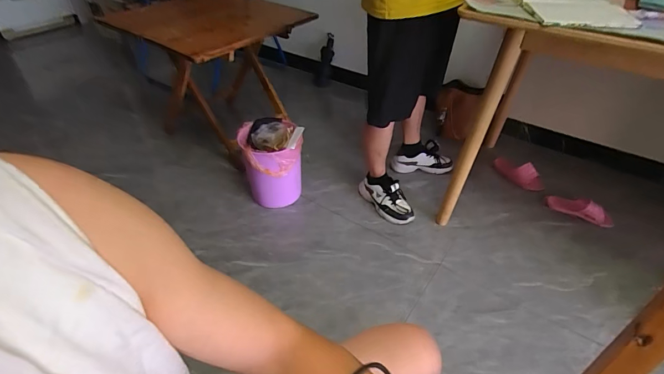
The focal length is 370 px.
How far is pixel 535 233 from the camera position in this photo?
1279mm

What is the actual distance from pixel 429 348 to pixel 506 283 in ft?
2.435

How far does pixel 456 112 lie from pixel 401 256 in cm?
78.5

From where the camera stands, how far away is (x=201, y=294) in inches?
10.78

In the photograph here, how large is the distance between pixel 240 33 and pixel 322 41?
2.656 ft

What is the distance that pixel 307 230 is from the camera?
1.301m

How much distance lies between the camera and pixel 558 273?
1175 mm

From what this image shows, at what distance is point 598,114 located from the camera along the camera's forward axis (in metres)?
1.427

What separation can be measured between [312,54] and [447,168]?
1087mm

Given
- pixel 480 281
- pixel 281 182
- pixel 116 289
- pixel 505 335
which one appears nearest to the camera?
pixel 116 289

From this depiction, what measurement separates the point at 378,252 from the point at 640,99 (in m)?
1.105

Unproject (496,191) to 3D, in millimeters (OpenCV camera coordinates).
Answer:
(669, 17, 1470)

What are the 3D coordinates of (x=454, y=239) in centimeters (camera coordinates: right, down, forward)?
(43.1, 18.4, 127.5)

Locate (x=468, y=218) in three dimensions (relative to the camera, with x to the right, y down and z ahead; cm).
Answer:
(50.8, 11.7, 134.9)

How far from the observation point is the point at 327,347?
33.7cm

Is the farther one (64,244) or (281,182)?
(281,182)

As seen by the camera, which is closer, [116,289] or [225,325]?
[116,289]

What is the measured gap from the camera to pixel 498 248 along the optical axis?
124.3 centimetres

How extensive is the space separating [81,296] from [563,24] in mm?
962

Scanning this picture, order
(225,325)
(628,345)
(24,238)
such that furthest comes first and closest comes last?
1. (628,345)
2. (225,325)
3. (24,238)

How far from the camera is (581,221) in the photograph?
133.7cm

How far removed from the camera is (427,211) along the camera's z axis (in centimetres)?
135.6

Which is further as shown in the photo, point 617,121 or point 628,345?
point 617,121
